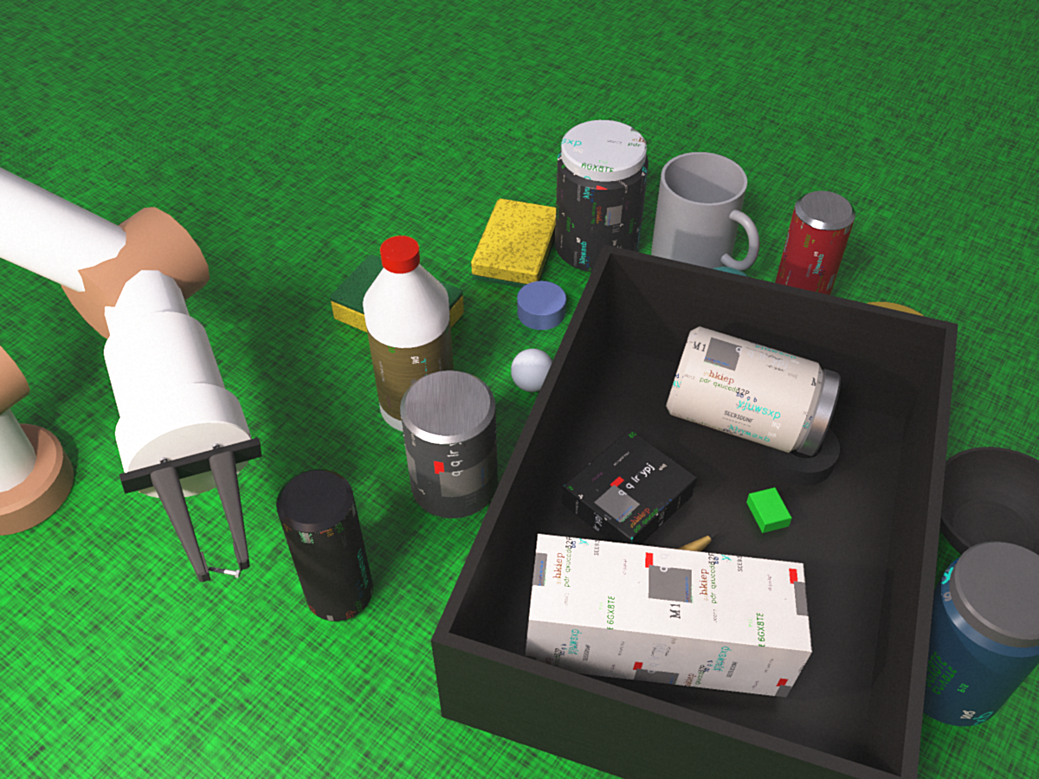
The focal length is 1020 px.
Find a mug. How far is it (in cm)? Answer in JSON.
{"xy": [699, 222], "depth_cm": 97.8}
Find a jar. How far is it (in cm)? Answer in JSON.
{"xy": [599, 191], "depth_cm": 96.1}
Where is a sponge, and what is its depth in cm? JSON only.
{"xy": [515, 244], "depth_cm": 103.9}
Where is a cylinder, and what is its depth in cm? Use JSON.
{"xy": [541, 305], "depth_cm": 98.6}
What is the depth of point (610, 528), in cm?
81.8
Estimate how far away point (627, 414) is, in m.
0.92
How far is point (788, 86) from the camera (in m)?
1.27
